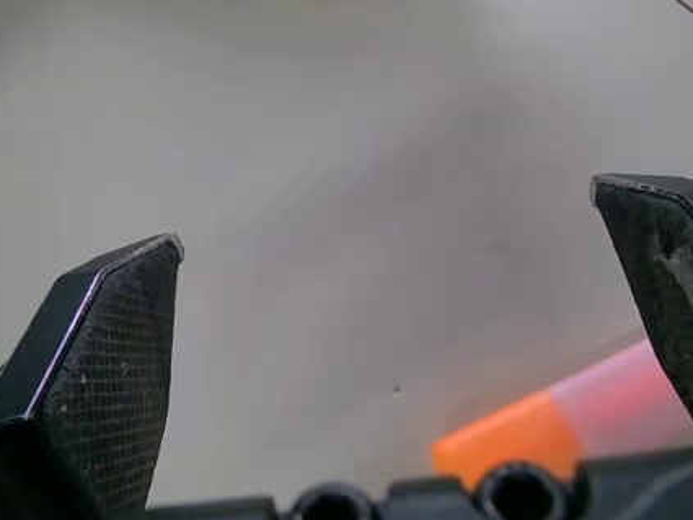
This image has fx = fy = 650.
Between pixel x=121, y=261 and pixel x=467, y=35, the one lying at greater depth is pixel x=467, y=35.
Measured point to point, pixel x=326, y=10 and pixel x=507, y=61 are 8 cm apart.
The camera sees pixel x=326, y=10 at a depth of 25 cm.
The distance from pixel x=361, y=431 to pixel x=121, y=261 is 12 cm.
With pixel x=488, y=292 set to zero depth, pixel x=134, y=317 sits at -13 cm.
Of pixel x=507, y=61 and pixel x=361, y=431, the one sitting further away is pixel x=507, y=61.
